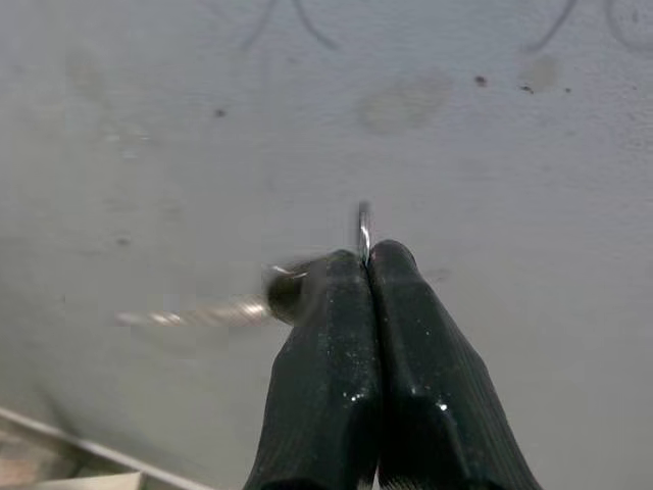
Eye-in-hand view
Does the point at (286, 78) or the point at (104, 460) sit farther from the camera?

Of the two, the point at (286, 78) and the point at (104, 460), the farther is the point at (104, 460).

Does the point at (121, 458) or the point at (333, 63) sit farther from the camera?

Of the two, the point at (121, 458) and the point at (333, 63), the farther is the point at (121, 458).

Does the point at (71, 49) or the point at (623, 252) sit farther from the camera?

Of the two, the point at (71, 49) and the point at (623, 252), the farther is the point at (71, 49).

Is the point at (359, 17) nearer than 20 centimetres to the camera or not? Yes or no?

no

